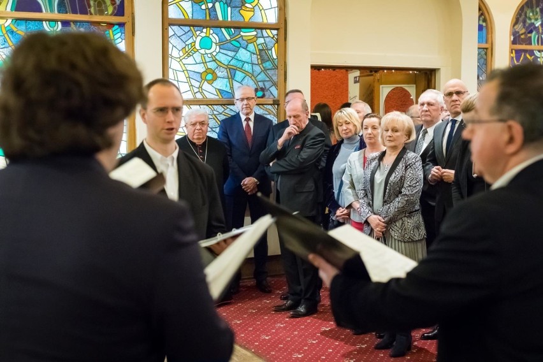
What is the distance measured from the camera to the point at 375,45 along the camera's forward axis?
7.25 metres

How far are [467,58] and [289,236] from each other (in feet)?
20.5

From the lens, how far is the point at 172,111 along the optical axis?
2750 millimetres

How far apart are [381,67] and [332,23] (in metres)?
0.74

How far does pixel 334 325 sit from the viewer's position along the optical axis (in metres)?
4.72

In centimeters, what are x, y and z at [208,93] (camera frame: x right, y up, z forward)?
(-61, 85, 633)

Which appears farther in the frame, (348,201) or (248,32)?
(248,32)

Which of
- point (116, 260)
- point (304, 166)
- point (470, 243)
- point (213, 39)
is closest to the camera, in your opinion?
point (116, 260)

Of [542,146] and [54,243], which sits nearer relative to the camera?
[54,243]

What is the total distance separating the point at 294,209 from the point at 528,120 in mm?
3722

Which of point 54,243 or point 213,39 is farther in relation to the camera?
point 213,39

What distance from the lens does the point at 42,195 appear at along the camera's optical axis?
1112 mm

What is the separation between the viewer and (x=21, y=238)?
3.62 ft

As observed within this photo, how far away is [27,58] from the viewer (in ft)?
3.64

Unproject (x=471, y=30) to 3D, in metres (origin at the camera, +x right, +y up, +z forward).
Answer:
(2.24, 1.68, 7.29)

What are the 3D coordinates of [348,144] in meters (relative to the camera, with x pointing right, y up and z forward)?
(0.60, 0.28, 5.08)

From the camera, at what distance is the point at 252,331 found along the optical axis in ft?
15.1

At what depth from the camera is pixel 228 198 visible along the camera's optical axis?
229 inches

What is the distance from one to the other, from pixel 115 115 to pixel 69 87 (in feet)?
0.30

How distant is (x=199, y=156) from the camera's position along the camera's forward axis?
5359mm

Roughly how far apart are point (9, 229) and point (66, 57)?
0.31 metres

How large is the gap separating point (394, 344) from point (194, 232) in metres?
3.17

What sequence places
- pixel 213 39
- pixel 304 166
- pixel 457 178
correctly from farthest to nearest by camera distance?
pixel 213 39 → pixel 304 166 → pixel 457 178
